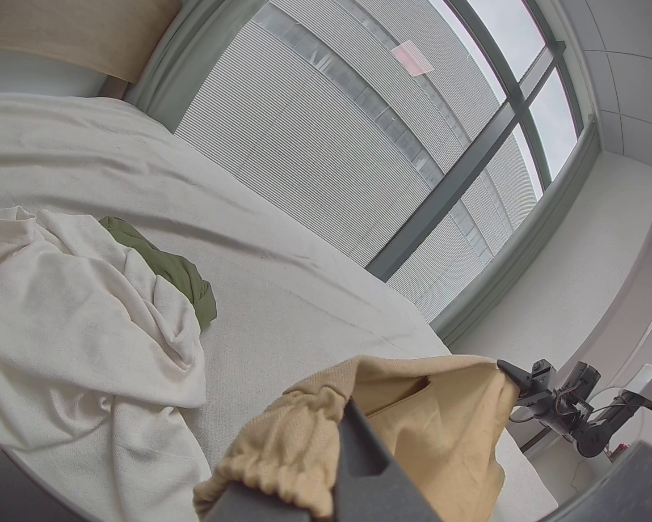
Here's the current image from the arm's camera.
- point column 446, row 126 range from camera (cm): 119
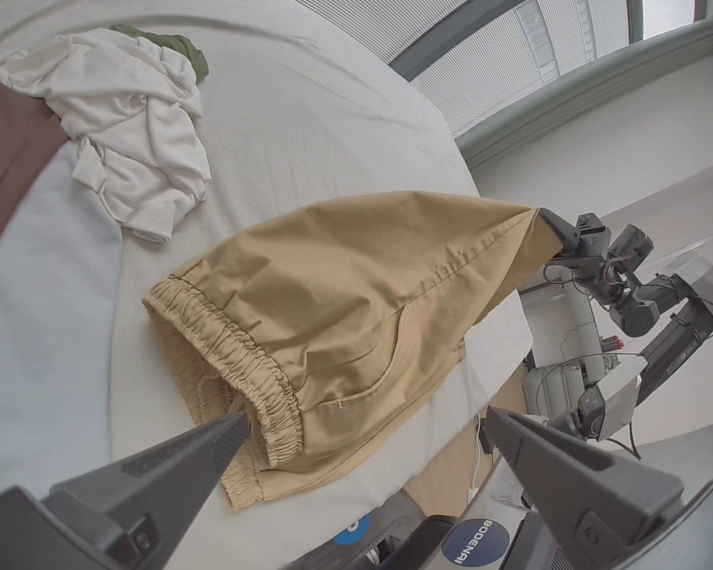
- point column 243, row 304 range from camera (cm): 16
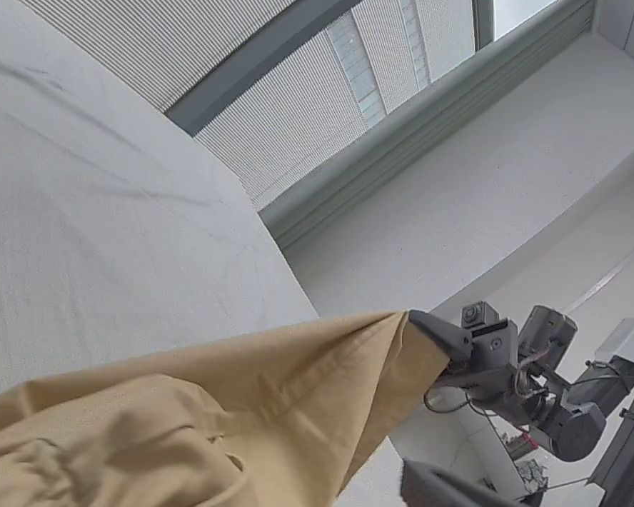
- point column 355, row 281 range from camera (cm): 216
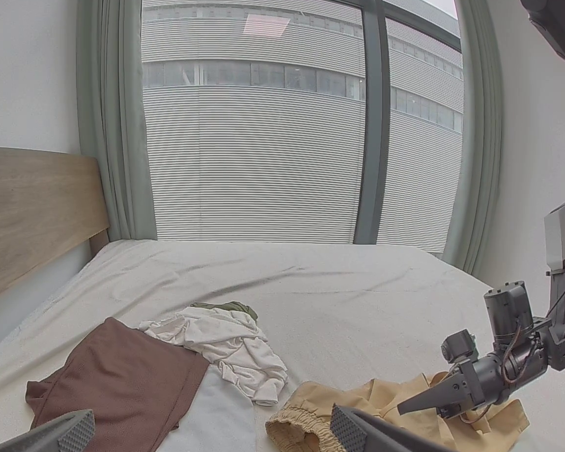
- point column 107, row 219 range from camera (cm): 118
